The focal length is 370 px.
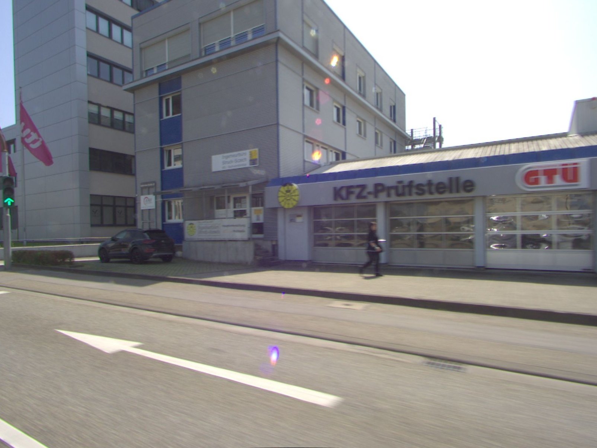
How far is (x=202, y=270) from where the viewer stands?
13.5 m

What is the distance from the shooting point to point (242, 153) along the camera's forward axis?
18.2 m

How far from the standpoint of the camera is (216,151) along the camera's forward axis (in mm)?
19086

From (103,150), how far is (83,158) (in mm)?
2120

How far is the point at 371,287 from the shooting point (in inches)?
363

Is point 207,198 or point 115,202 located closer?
point 207,198

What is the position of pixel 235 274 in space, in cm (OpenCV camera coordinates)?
(-212, 165, 1227)

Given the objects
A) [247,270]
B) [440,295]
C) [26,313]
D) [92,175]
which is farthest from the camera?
[92,175]

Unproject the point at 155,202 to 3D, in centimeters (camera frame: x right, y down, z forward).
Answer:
(-844, -119, 2143)

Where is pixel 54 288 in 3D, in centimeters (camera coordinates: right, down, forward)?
(-657, 167, 970)

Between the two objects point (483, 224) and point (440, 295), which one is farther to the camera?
point (483, 224)

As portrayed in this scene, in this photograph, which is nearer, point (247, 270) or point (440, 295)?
point (440, 295)

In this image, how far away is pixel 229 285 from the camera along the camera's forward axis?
29.1 feet

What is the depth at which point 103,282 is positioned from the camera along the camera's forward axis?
33.7ft

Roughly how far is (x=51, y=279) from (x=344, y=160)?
17454mm

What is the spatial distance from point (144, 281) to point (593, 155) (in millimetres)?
13523

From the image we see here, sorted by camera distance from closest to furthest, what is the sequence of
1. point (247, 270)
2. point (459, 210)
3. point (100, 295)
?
point (100, 295) → point (247, 270) → point (459, 210)

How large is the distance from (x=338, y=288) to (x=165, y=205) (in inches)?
599

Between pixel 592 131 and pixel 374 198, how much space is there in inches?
383

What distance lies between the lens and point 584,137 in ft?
49.0

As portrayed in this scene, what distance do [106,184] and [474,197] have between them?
25.3 meters

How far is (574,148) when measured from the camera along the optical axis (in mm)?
13381

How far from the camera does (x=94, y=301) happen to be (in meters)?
8.10
